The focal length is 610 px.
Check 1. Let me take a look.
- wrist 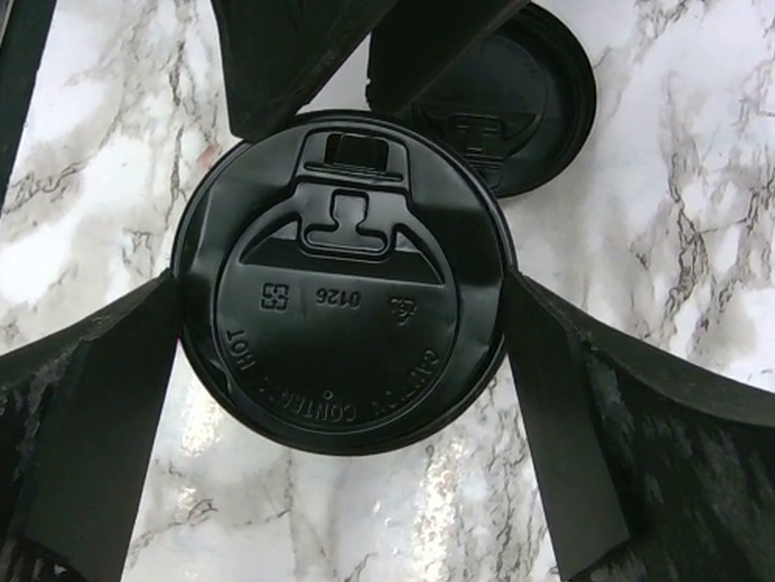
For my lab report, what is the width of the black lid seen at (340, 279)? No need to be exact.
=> ~8 cm
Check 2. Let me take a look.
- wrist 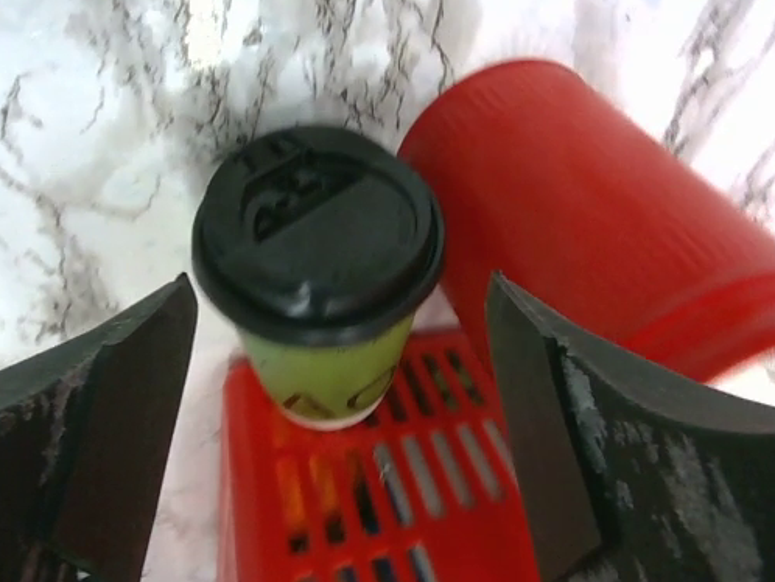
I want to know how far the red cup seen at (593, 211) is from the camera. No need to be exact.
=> ~20 cm
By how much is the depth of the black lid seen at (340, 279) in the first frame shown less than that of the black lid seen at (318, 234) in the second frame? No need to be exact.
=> 6 cm
